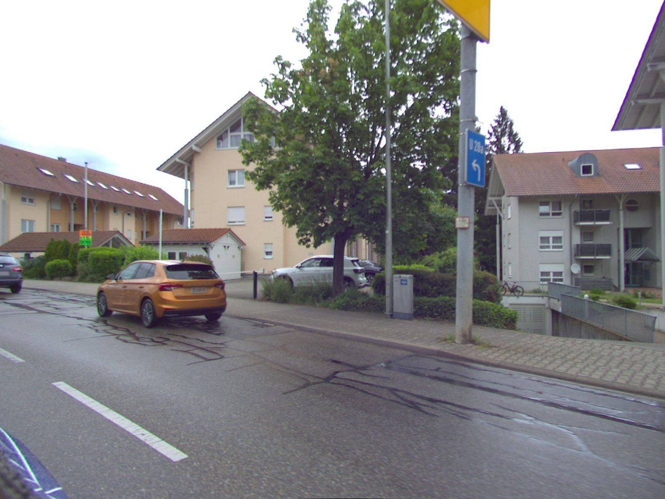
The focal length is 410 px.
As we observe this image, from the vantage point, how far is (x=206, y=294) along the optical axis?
860 centimetres

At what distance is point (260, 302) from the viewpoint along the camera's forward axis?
45.0ft

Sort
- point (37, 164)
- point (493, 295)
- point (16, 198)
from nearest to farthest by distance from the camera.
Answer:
point (493, 295), point (16, 198), point (37, 164)

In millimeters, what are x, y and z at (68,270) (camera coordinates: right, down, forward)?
(-16431, 1299, 26546)

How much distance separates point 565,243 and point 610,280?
4335 millimetres

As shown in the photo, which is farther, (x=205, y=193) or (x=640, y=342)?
(x=205, y=193)

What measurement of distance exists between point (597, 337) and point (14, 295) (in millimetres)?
24567

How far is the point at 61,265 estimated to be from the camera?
26146 millimetres

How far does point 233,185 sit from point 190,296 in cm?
2489

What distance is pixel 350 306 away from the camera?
1167 cm

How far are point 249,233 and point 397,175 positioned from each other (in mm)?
18061

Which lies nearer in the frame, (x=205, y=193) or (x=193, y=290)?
(x=193, y=290)

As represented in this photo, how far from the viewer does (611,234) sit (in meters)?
34.7

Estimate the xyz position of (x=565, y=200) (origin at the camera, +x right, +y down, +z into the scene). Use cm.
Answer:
(1974, -406, 3440)

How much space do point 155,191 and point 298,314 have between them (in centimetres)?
6366

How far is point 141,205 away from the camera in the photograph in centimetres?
5598

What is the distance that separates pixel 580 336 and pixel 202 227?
2580 centimetres

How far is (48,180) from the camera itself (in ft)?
145

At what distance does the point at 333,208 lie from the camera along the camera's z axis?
1272 centimetres

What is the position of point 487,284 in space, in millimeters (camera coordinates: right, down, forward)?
(4261, 933, 11232)

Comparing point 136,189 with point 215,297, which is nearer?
point 215,297

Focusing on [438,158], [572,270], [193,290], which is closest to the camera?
[193,290]

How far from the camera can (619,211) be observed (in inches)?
1384
